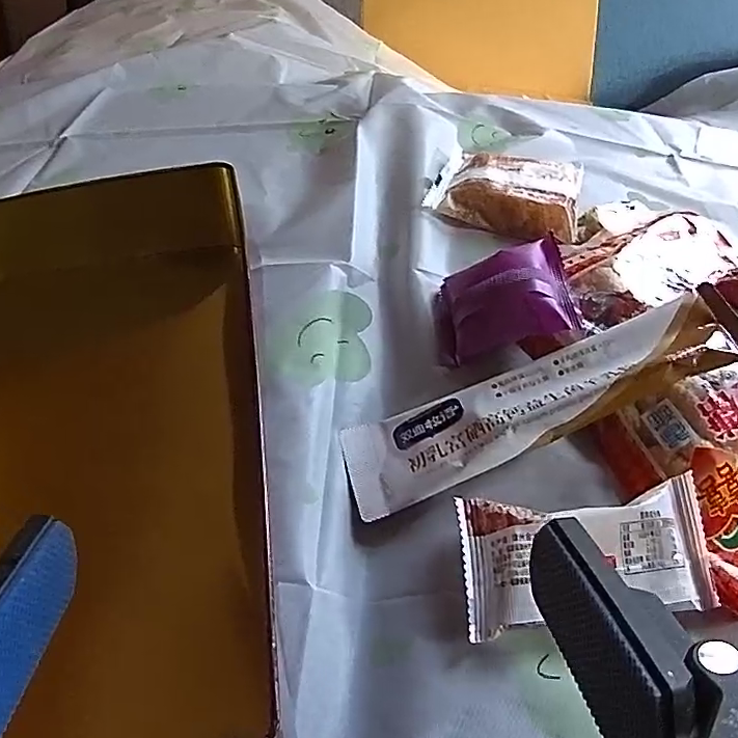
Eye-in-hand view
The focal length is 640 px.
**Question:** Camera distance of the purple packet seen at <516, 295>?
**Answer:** It's 257 mm away.

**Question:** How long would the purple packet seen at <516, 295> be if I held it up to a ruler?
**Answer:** I'd put the purple packet seen at <516, 295> at 61 mm.

